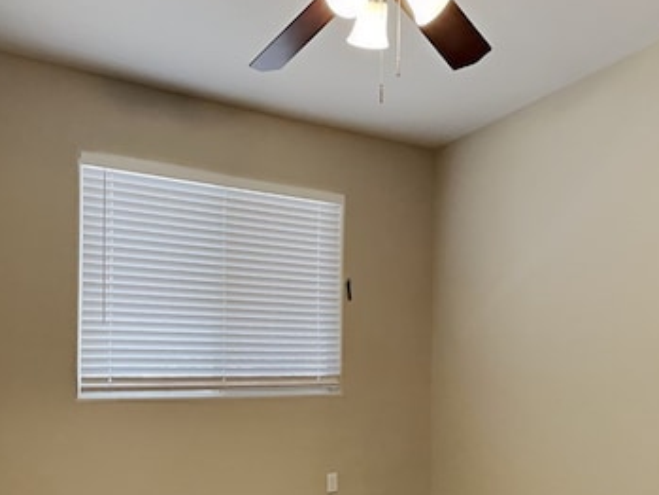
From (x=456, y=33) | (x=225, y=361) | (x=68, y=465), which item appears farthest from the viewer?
(x=225, y=361)

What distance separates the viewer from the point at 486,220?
12.1ft

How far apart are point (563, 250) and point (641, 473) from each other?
3.72 feet

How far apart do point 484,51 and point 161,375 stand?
82.0 inches

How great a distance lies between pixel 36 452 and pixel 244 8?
7.14 ft

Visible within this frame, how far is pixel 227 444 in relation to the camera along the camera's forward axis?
10.2 feet

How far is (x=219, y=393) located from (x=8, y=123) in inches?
66.5

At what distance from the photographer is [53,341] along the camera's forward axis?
2.70m

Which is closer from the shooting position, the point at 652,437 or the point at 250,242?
the point at 652,437

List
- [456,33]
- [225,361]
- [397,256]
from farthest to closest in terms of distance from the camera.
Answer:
[397,256] > [225,361] > [456,33]

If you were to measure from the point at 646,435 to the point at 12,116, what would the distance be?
3251 mm

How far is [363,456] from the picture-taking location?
11.7ft

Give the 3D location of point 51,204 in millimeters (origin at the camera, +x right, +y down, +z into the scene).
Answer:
(-1343, -199, 2787)

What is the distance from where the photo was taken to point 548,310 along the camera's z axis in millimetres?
3231

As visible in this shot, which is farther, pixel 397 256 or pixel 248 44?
pixel 397 256

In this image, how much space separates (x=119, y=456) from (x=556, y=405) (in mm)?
2264

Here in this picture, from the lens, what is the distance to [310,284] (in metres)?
3.57

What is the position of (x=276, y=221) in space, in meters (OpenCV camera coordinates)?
(-0.32, -0.14, 3.48)

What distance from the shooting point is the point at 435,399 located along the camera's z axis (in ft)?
12.7

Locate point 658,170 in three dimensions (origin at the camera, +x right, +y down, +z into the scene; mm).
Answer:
(1432, -316, 2806)

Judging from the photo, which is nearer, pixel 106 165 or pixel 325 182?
pixel 106 165

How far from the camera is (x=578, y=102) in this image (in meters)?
3.21

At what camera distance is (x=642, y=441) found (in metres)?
2.70
